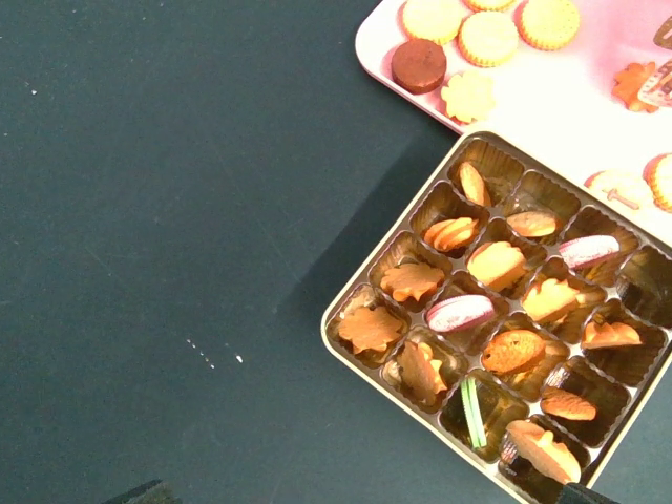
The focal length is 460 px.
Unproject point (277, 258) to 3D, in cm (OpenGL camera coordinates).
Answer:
(-4.4, -0.5, -35.3)

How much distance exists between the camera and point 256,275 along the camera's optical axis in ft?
1.156

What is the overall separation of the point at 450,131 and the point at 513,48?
8.4cm

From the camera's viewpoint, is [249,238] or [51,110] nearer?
[249,238]

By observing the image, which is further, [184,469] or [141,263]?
[141,263]

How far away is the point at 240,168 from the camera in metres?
0.373

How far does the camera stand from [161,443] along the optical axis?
1.094 ft

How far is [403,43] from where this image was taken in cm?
36.1

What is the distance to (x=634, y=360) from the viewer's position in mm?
271

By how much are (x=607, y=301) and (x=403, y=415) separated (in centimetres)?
15.3

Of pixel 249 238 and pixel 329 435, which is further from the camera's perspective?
pixel 249 238

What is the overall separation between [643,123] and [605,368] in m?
0.194

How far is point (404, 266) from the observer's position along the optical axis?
316mm

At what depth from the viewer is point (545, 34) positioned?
355 mm

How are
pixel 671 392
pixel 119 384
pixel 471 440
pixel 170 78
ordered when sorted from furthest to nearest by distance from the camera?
pixel 170 78 > pixel 119 384 > pixel 671 392 > pixel 471 440

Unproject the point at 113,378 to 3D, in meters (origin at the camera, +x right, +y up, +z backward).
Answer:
(-0.165, -0.094, -0.348)

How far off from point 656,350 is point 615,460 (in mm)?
90

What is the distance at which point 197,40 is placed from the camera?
1.327ft

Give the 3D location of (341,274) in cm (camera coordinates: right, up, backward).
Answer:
(0.5, -1.7, -34.5)

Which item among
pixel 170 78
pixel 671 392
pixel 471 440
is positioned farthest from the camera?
pixel 170 78

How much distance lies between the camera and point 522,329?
281mm

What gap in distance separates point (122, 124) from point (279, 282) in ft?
0.639

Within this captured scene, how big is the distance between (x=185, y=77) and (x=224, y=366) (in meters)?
0.245
